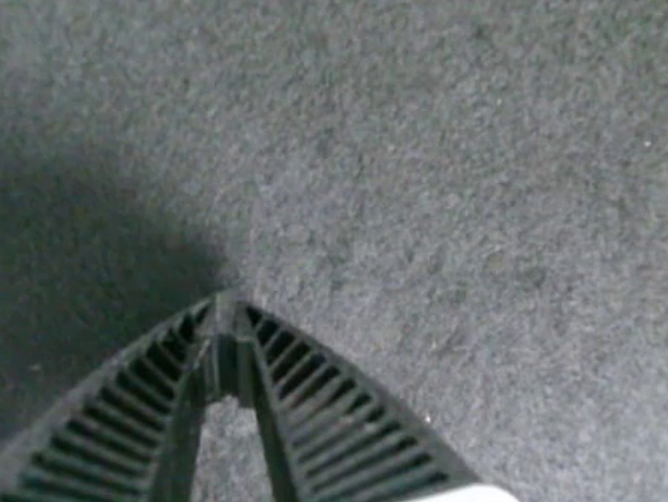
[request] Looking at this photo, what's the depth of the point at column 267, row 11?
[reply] Approx. 123 millimetres.
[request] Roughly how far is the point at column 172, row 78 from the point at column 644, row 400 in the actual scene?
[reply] Approx. 109 millimetres.
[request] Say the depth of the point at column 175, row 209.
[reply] Approx. 124 millimetres.
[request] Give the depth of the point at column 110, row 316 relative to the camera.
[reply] Approx. 125 millimetres.
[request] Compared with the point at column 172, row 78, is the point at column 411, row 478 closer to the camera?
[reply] Yes.
